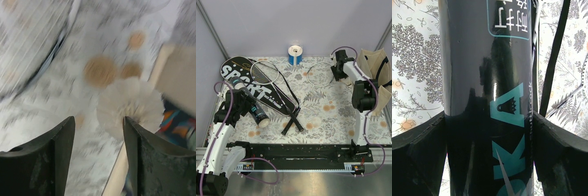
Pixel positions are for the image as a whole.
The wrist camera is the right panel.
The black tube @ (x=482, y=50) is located 6.8 centimeters from the end effector's fingertips.
